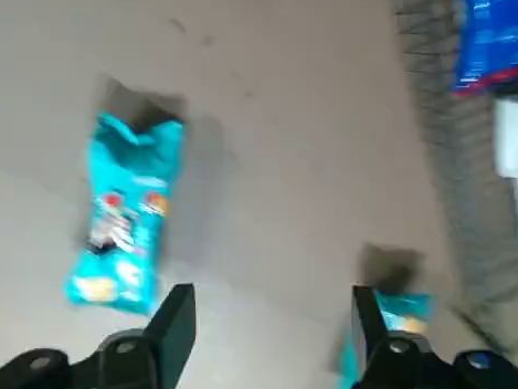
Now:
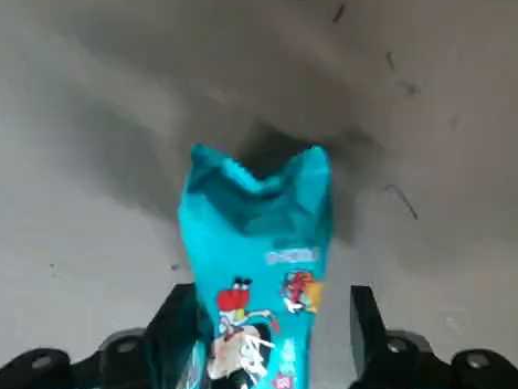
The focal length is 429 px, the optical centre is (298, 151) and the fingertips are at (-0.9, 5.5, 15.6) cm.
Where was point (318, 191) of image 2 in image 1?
[173, 149]
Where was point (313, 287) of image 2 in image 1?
[162, 201]
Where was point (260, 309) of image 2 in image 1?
[130, 209]
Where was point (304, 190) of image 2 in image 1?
[164, 147]
